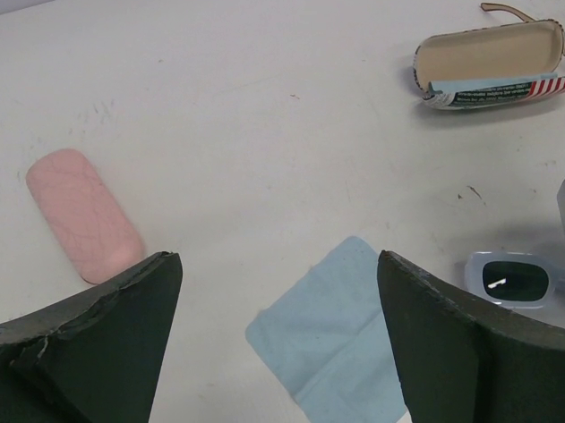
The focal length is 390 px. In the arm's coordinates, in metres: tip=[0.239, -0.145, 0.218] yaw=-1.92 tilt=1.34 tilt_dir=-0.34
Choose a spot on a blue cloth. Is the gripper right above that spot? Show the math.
Blue cloth: at (316, 337)
Spot straight below the gripper: (290, 339)
Gap right in the image ~ 0.022 m
Gap up in the image ~ 0.002 m
Image right, in the arm's axes = (cos(yaw), sin(yaw)) = (cos(-1.92), sin(-1.92)) = (-0.342, -0.940)
Image up, in the arm's axes = (-sin(yaw), cos(yaw)) = (0.940, -0.342)
Move = gap right * image right + gap up * image up = 0.022 * (-0.342, -0.940) + 0.002 * (0.940, -0.342) = (-0.006, -0.021) m
Target = tip + move = (0.239, -0.145) + (-0.006, -0.021) = (0.233, -0.166) m
Distance to move = sqrt((-0.006)**2 + (-0.021)**2) = 0.022 m
Lined up (within 0.02 m)? 0.022 >= 0.02, so no
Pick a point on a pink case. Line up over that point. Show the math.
Pink case: at (89, 224)
Spot straight below the gripper: (290, 339)
Gap right in the image ~ -0.181 m
Gap up in the image ~ 0.096 m
Image right, in the arm's axes = (cos(yaw), sin(yaw)) = (cos(-1.92), sin(-1.92)) = (-0.342, -0.940)
Image up, in the arm's axes = (-sin(yaw), cos(yaw)) = (0.940, -0.342)
Move = gap right * image right + gap up * image up = -0.181 * (-0.342, -0.940) + 0.096 * (0.940, -0.342) = (0.152, 0.137) m
Target = tip + move = (0.239, -0.145) + (0.152, 0.137) = (0.391, -0.008) m
Distance to move = sqrt(0.152**2 + 0.137**2) = 0.205 m
Lined up before moving (within 0.02 m)? 0.205 >= 0.02, so no
